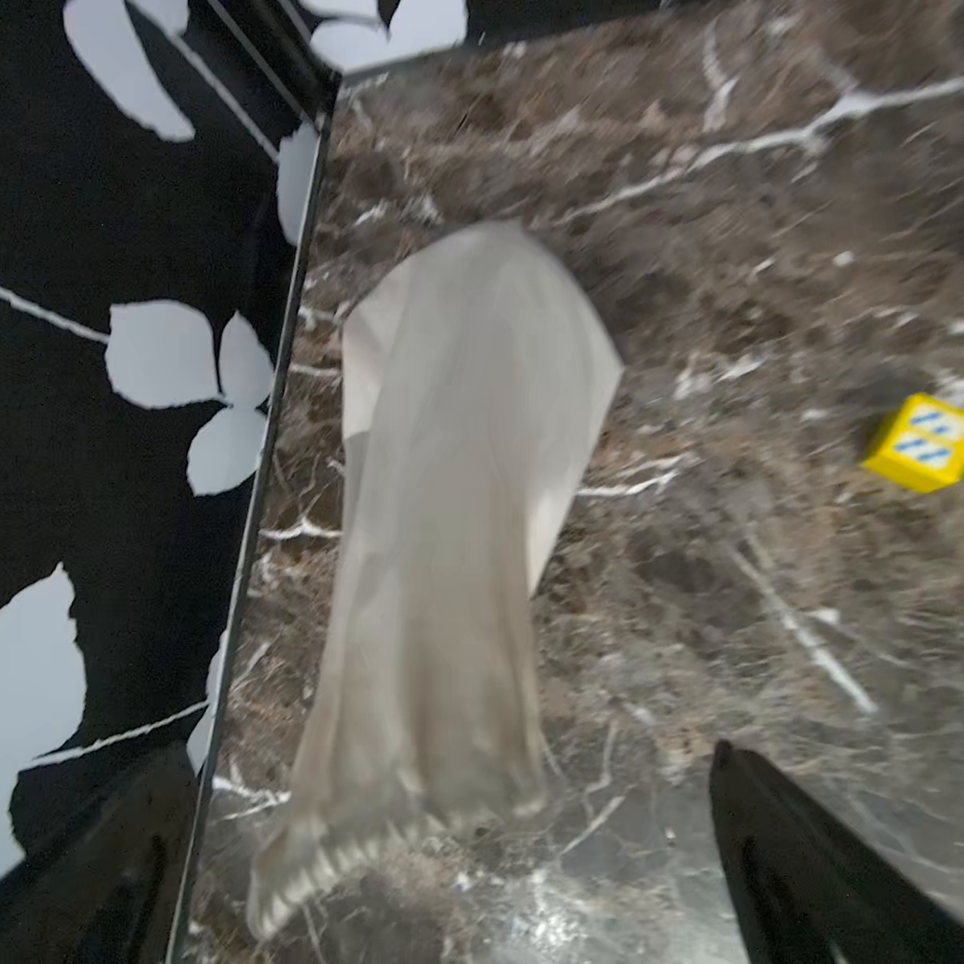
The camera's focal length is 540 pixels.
Ignoring sideways offset, the yellow cube is ahead of the fingertips along the approach axis by 0.151 m.
Horizontally, the yellow cube is offset from the gripper to the right.
